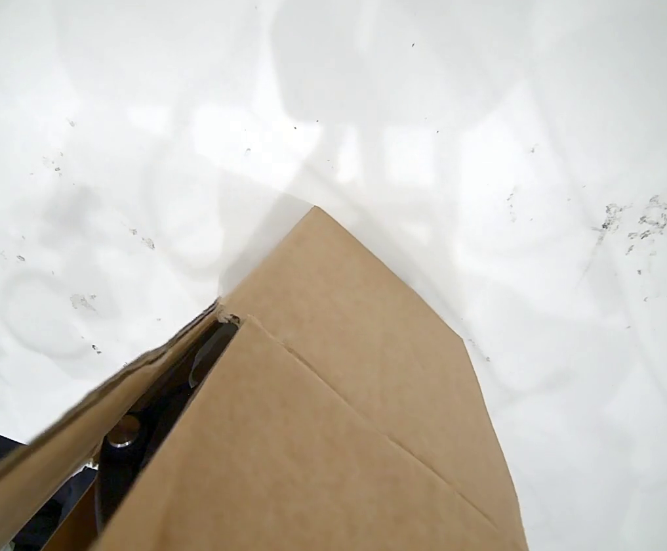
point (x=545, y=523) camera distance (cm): 21.5
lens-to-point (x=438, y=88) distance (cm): 10.0
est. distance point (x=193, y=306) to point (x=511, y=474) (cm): 20.4
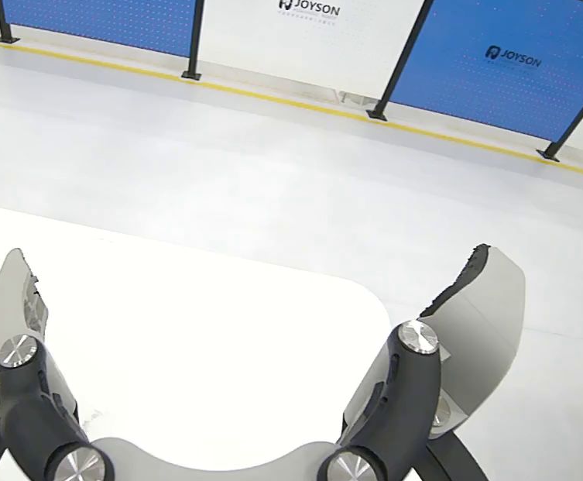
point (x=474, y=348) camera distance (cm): 9.3
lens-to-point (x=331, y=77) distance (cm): 272.1
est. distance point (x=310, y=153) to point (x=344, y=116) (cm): 67.6
